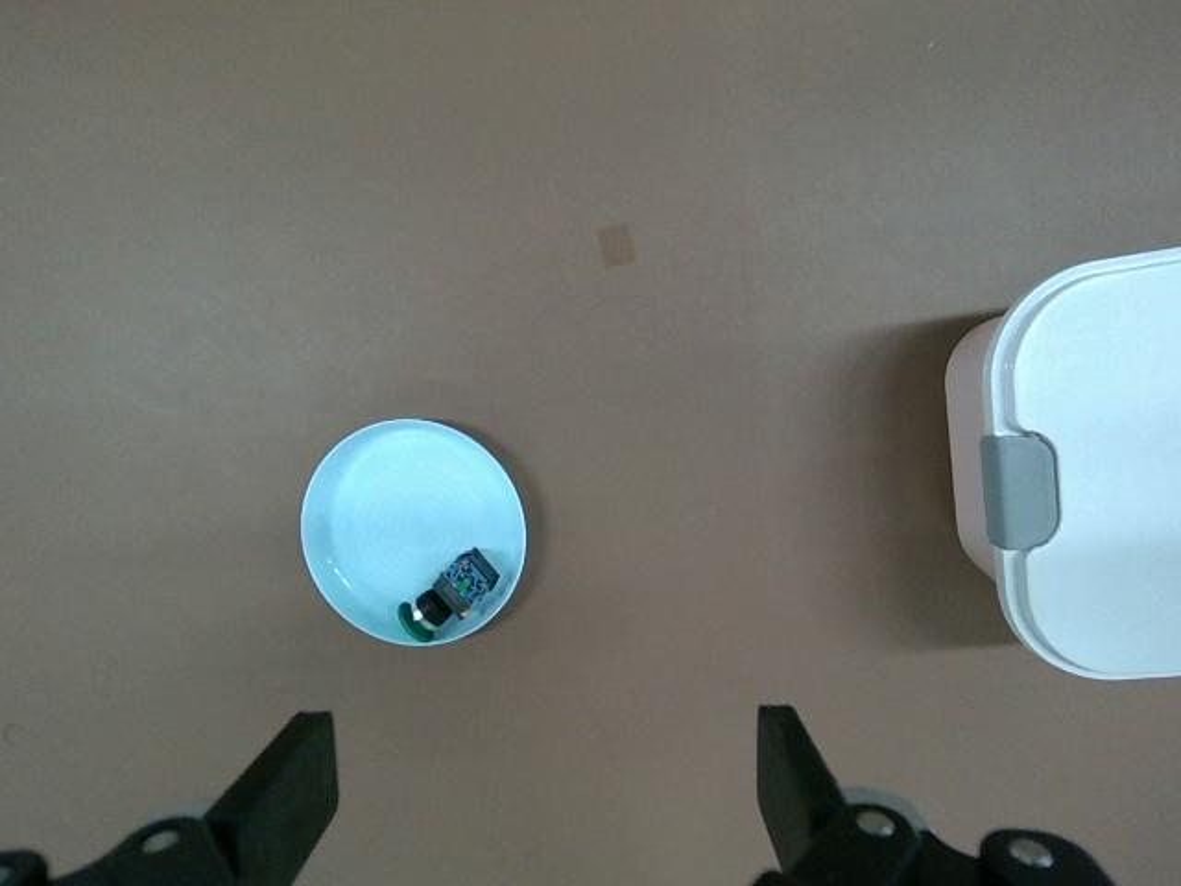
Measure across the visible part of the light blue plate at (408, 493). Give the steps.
Real size: about 18.0 cm
Opposite edges: (336, 609), (490, 455)
Apparent size = sqrt((490 - 336)^2 + (609 - 455)^2) = 218 px
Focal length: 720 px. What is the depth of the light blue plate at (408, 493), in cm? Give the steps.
Depth = focal length * real size / apparent size = 720 * 18.0 / 218 = 59.4 cm
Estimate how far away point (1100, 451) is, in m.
0.392
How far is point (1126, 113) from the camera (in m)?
0.509
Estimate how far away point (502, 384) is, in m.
0.570
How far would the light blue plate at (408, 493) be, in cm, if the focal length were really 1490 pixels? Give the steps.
Depth = focal length * real size / apparent size = 1490 * 18.0 / 218 = 123.0 cm
